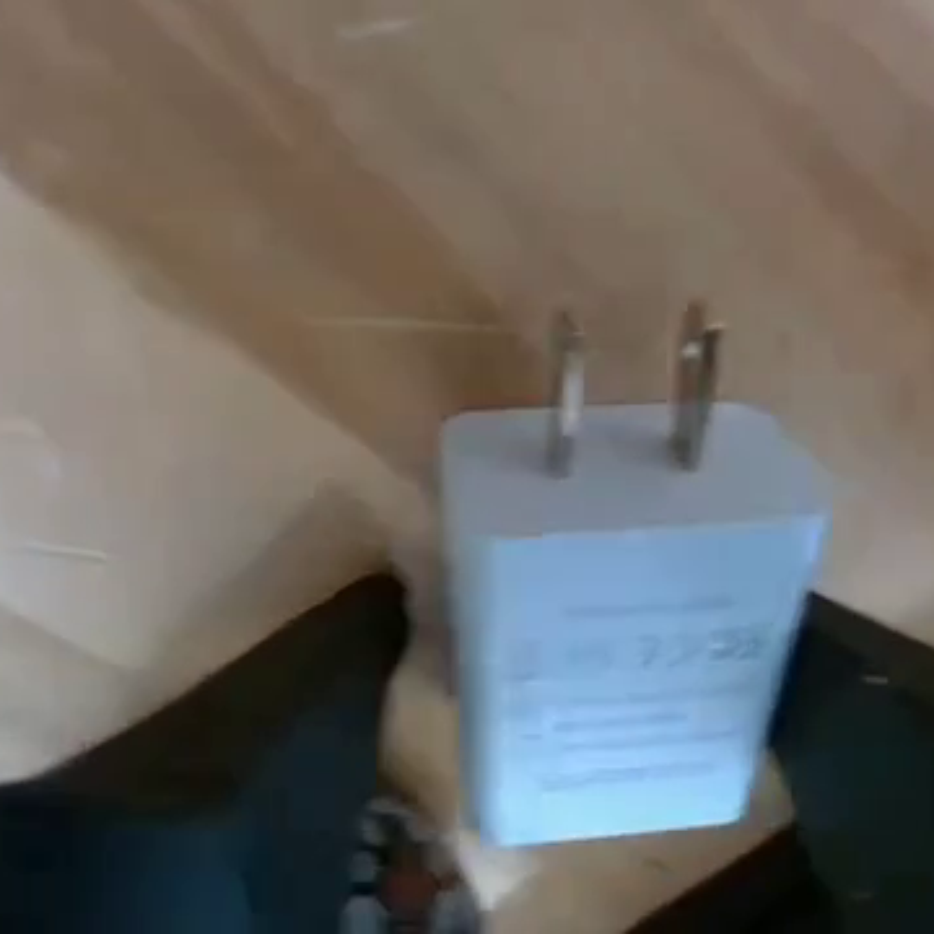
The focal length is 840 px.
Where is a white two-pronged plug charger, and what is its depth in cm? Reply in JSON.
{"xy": [629, 618], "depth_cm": 8.2}
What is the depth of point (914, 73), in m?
0.08
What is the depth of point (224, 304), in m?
0.08
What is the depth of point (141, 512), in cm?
9.0
